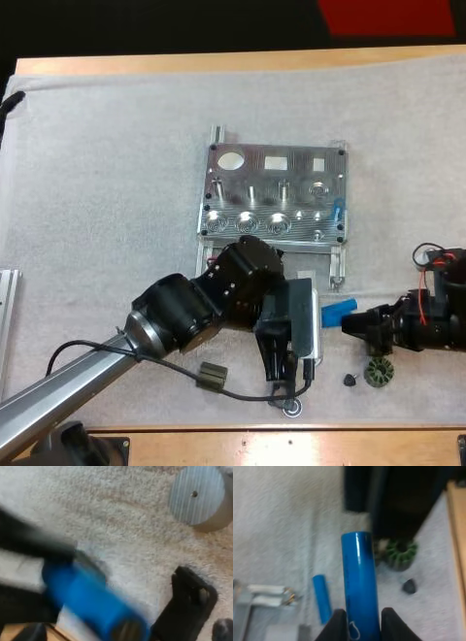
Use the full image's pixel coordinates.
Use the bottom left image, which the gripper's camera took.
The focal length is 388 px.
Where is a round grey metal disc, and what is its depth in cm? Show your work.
Location: (202, 495)
Edges: (191, 526), (219, 469)
Size in pixels = sqrt((219 - 191)^2 + (526 - 469)^2) = 64 px
True size ≈ 4.8 cm
Distance from the camera = focal length * true size / size in pixels = 388 * 4.8 / 64 = 29.1 cm
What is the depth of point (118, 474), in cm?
39.9
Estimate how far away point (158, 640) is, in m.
0.322
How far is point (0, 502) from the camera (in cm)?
54.5
